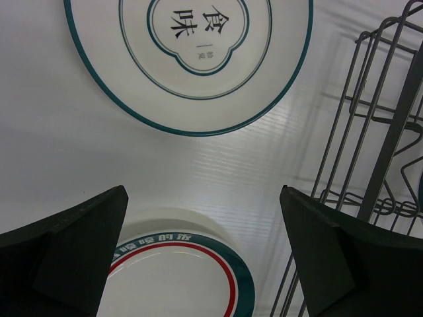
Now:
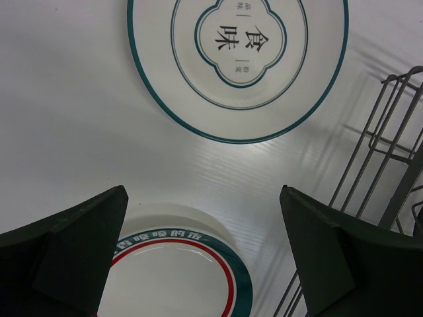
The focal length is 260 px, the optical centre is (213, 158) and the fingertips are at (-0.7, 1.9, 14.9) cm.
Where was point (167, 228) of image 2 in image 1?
[155, 233]
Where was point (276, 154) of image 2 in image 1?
[256, 138]
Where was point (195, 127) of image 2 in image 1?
[166, 125]
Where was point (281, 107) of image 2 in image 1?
[254, 89]
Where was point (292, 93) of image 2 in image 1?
[263, 72]
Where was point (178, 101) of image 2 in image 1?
[142, 100]
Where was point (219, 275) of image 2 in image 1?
[218, 273]
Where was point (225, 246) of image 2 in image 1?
[218, 243]
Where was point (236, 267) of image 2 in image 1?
[235, 264]
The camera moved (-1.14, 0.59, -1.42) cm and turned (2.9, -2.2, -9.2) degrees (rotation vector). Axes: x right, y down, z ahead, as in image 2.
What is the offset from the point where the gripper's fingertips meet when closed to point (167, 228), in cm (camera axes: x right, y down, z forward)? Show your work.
Match in image 1: (155, 233)
Lens distortion: small
Without the rotation = (155, 233) rotated by (-2.9, 2.2, 9.2) degrees = (152, 237)
Parallax in x = 152 - 167 = -15 px
Pixels from centre = 152 - 213 = -61 px
Depth = (focal length * move right - pixels from centre * move ahead) / parallax = (260 * (-1.14) - (-61) * (-1.42)) / (-15) = (-296.4 - 86.62) / (-15) = -383.02 / (-15) = 25.5 cm
Right of the camera = (x - centre x) * depth / focal length = (167 - 213) * 25.5 / 260 = -4.5 cm
Down from the camera = (y - centre y) * depth / focal length = (228 - 158) * 25.5 / 260 = 6.9 cm
Offset = (right, down, depth) - fingertips = (-4.5, 6.9, 25.5) - (-0.7, 1.9, 14.9) = (-3.8, 5.0, 10.6) cm
Between the fingers? no
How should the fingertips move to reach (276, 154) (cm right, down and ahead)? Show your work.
Match in image 1: (256, 138)
Lens distortion: small
Without the rotation = (256, 138) rotated by (-2.9, 2.2, 9.2) degrees = (268, 159)
Parallax in x = 268 - 276 = -8 px, too small to triangulate
Estimated depth ≈ 27.9 cm
Right of the camera = (x - centre x) * depth / focal length = (276 - 213) * 27.9 / 260 = 6.8 cm
Down from the camera = (y - centre y) * depth / focal length = (154 - 158) * 27.9 / 260 = -0.4 cm
Offset = (right, down, depth) - fingertips = (6.8, -0.4, 27.9) - (-0.7, 1.9, 14.9) = (7.5, -2.3, 13.0) cm
Between the fingers? no
